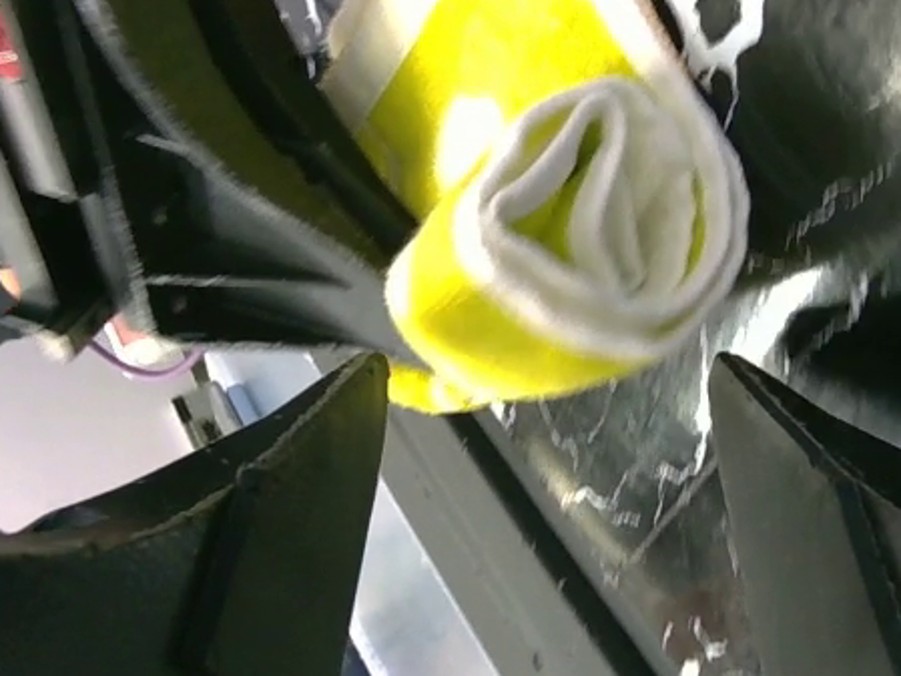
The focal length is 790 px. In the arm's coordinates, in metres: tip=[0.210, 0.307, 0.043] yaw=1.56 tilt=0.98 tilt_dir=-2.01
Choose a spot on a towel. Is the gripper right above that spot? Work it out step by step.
Towel: at (510, 83)
Going straight down, the gripper lands at: (546, 369)
Offset right in the picture: about -0.036 m
Offset up in the picture: about 0.044 m
Picture right, in the arm's axes = (cos(yaw), sin(yaw)) = (cos(1.56), sin(1.56)) = (0.011, 1.000)
Picture up, in the arm's axes = (-sin(yaw), cos(yaw)) = (-1.000, 0.011)
Move = offset right * picture right + offset up * picture up = -0.036 * (0.011, 1.000) + 0.044 * (-1.000, 0.011) = (-0.044, -0.036) m
Goal = tip + move = (0.210, 0.307) + (-0.044, -0.036) = (0.166, 0.271) m
Length of the move = sqrt((-0.044)^2 + (-0.036)^2) = 0.057 m
Lined up (within 0.02 m)? 0.057 >= 0.02, so no
